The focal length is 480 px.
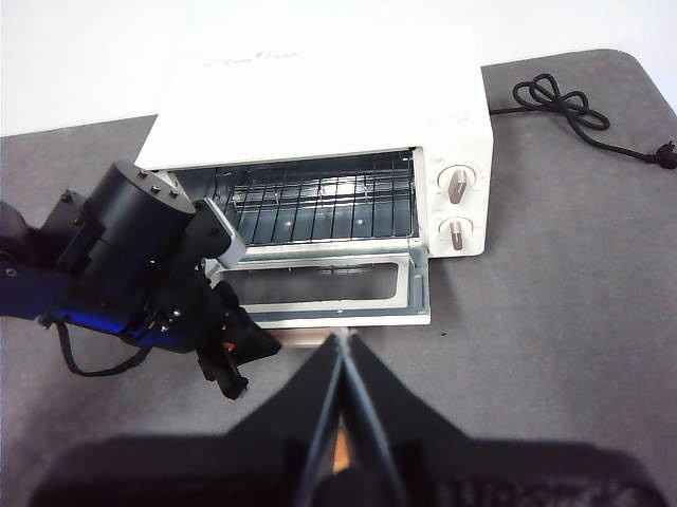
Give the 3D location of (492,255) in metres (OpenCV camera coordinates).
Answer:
(0.181, 0.004, 0.594)

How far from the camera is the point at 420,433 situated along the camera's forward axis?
8.0cm

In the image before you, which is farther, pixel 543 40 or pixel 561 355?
pixel 543 40

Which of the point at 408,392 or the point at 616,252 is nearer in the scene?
the point at 408,392

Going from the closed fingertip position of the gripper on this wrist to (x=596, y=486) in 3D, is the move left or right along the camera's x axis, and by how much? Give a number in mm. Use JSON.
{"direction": "right", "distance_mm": 28}

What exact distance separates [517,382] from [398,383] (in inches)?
17.24

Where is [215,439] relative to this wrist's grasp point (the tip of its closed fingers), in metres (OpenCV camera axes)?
(-0.016, -0.003, -0.076)

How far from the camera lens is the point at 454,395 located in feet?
1.617

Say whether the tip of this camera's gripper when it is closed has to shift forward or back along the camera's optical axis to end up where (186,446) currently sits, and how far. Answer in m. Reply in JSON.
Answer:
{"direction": "back", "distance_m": 0.078}

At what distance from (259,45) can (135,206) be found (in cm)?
56.9

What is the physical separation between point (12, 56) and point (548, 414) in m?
0.972

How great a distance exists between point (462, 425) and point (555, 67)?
2.090ft

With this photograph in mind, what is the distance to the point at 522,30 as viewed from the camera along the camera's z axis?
31.42 inches

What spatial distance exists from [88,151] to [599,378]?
0.865 m

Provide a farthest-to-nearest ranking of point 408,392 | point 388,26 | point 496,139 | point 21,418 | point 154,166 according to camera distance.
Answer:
point 388,26
point 496,139
point 21,418
point 154,166
point 408,392

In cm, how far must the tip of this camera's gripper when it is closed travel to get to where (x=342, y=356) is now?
2.2

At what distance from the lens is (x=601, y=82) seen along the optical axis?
76.5cm

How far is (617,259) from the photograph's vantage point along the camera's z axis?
56.4cm

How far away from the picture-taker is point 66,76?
0.837m

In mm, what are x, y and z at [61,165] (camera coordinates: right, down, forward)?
(-501, -153, 843)

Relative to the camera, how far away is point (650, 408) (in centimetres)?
45.7

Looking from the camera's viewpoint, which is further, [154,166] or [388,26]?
[388,26]

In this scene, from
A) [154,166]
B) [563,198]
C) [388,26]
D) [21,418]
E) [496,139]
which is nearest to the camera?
[154,166]

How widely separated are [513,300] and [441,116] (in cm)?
23.2

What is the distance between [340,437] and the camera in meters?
0.425

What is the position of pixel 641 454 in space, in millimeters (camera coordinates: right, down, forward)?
(267, 185, 433)

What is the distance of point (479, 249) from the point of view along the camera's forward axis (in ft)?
1.823
